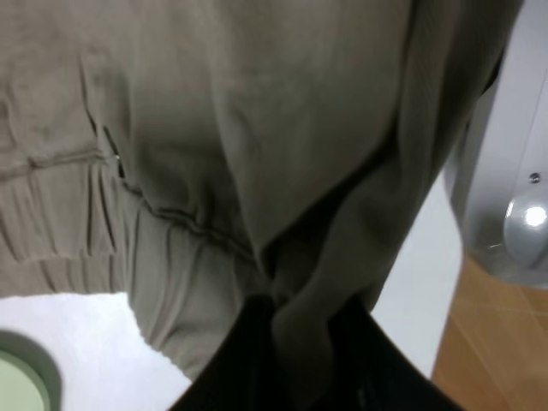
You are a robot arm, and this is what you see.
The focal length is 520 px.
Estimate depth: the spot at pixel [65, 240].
253mm

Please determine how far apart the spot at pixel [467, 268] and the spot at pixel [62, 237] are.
205mm

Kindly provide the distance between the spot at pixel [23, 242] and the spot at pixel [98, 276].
38mm

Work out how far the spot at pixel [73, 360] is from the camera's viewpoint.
279mm

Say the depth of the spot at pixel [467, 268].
275mm

